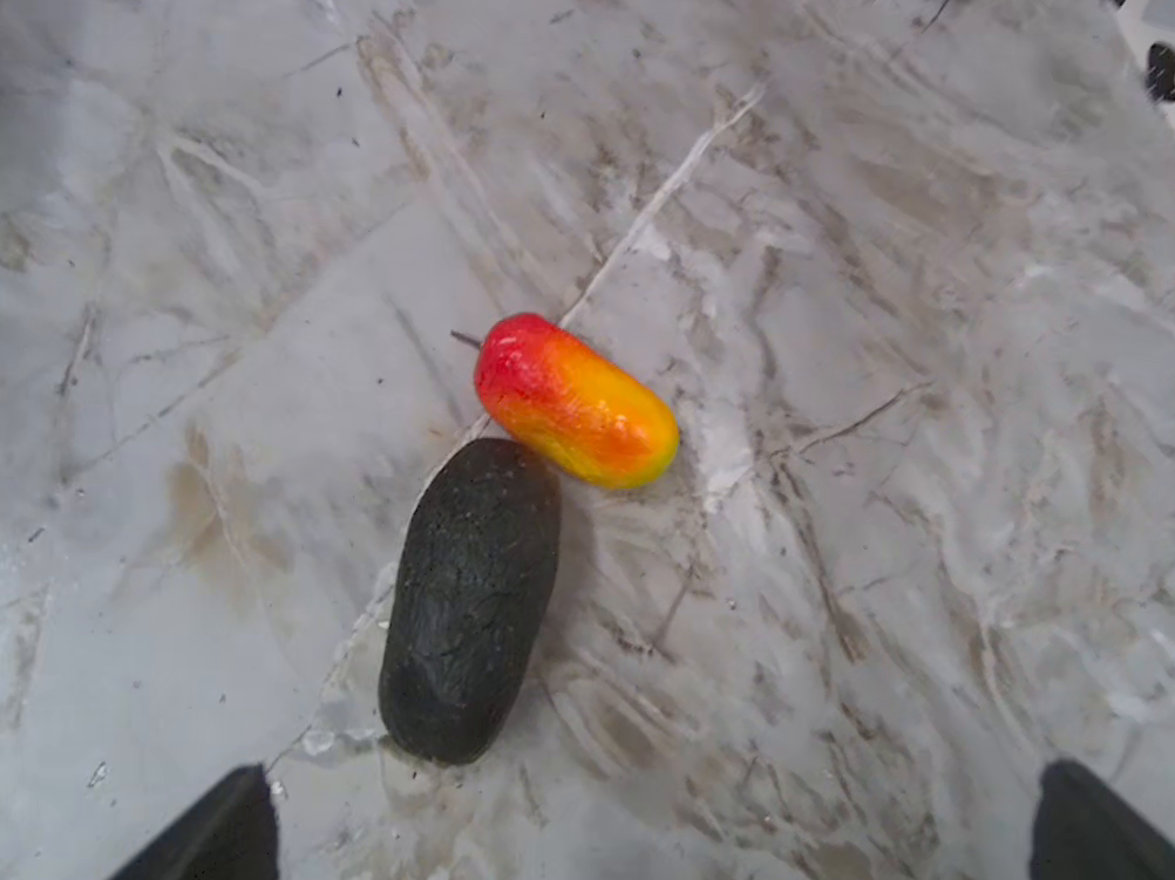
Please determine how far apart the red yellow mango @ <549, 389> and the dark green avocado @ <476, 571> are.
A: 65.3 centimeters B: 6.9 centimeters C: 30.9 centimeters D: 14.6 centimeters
B

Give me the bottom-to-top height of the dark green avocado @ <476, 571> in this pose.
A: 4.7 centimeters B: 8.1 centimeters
A

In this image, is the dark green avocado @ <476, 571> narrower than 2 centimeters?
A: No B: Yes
A

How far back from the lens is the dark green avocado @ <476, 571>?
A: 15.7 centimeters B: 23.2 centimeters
B

